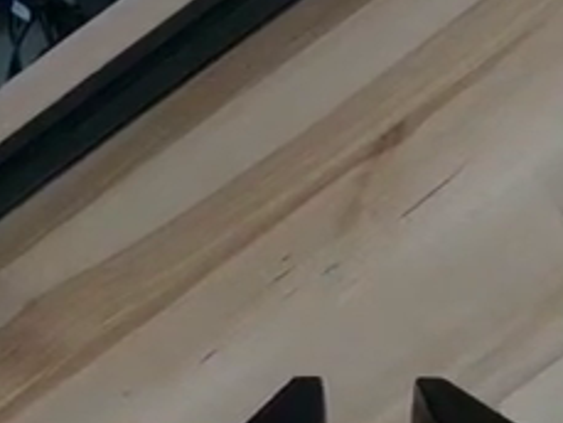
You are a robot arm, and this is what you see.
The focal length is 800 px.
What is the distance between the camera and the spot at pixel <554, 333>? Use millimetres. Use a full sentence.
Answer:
The spot at pixel <554, 333> sits 325 mm from the camera.
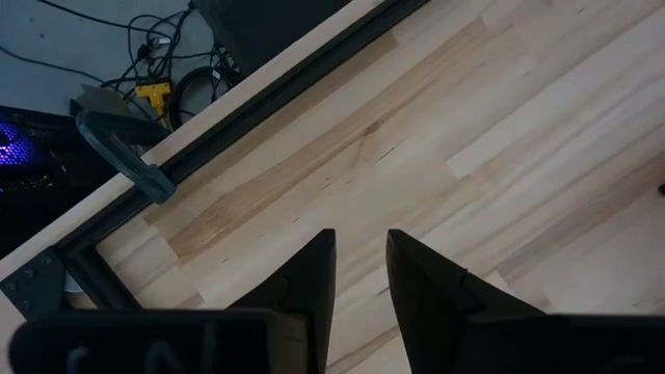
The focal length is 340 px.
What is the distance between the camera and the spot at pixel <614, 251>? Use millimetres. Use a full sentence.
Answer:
The spot at pixel <614, 251> sits 337 mm from the camera.
